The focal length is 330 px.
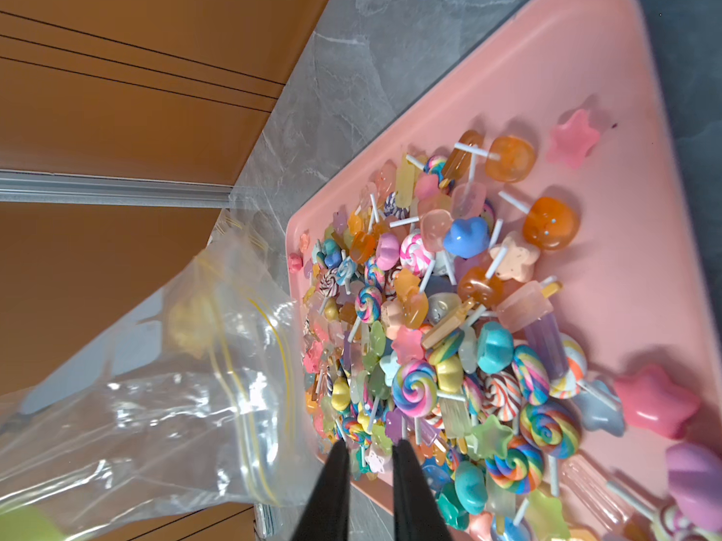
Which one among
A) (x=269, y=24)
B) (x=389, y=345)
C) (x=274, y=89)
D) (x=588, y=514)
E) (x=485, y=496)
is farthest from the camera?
(x=274, y=89)

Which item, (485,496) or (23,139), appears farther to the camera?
(23,139)

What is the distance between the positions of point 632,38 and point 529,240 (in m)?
0.080

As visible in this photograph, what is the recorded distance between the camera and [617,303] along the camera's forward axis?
0.133m

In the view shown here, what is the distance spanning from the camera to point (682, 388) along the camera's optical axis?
0.373ft

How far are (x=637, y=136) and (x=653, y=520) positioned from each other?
13.7 centimetres

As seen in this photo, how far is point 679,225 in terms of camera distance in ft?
0.371

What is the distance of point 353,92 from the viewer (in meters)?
0.304

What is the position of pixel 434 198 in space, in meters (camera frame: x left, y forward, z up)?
(-0.046, 0.201, 0.041)

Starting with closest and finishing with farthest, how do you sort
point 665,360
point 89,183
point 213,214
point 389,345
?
point 665,360
point 389,345
point 89,183
point 213,214

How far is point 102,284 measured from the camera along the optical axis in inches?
27.52

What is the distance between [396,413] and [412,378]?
0.164 feet

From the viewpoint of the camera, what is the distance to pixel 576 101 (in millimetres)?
142

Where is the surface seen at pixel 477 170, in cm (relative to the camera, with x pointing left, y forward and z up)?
(-6.7, 18.7, 5.4)

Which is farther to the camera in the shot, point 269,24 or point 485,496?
point 269,24

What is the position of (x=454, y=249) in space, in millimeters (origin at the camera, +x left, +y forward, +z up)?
(-50, 175, 11)

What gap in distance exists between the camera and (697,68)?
0.111 metres

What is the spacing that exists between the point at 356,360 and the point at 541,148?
0.175 meters

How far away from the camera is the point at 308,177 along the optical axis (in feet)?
1.311

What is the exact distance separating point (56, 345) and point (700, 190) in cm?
89.6

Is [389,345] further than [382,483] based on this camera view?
No

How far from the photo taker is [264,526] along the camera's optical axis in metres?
0.632

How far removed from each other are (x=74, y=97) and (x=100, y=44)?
0.413ft
